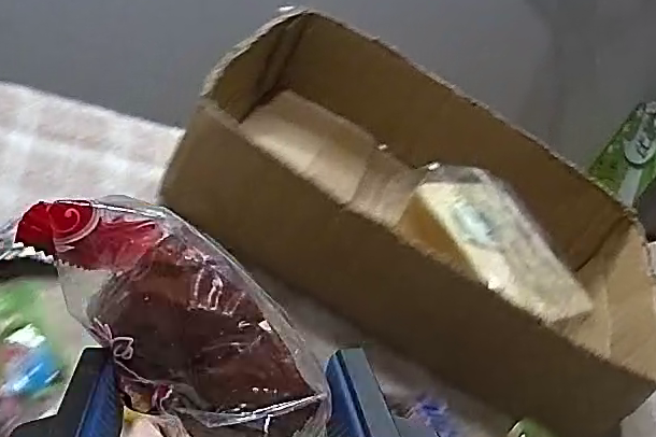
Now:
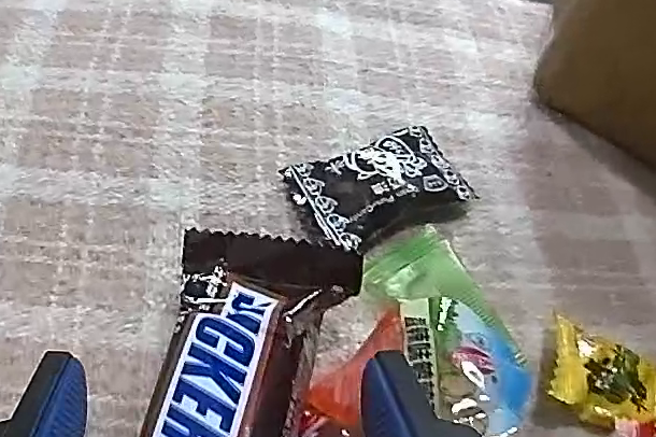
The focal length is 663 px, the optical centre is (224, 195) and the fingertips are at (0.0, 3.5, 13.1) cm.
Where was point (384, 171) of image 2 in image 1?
[6, 239]
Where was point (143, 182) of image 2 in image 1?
out of view
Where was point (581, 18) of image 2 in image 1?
[184, 150]
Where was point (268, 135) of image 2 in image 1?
out of view
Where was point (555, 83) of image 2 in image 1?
[171, 199]
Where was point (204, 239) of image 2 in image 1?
out of view
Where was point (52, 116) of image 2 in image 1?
out of view
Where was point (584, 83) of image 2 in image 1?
[193, 200]
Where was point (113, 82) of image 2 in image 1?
out of view
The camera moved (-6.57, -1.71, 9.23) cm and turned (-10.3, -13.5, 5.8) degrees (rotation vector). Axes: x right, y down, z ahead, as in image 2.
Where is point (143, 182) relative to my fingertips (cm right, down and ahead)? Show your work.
Match in image 1: out of view, so can't triangulate
Depth by eye ≈ 16.6 cm
Right of the camera = (x - centre x) · depth / focal length = (143 - 224) · 16.6 / 663 = -2.0 cm
Down from the camera = (y - centre y) · depth / focal length = (182 - 195) · 16.6 / 663 = -0.3 cm
Offset = (right, down, depth) - fingertips = (-2.0, -0.3, 16.6) - (0.0, 3.5, 13.1) = (-2.0, -3.8, 3.5) cm
Between the fingers? no
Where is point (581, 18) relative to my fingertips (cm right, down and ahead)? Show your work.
Match in image 1: (184, 150)
Lens distortion: too large to triangulate
Depth by eye ≈ 17.8 cm
Right of the camera ≈ 11.0 cm
Down from the camera ≈ -5.4 cm
Offset = (right, down, depth) - fingertips = (11.0, -5.4, 17.8) - (0.0, 3.5, 13.1) = (11.0, -8.9, 4.7) cm
Between the fingers? no
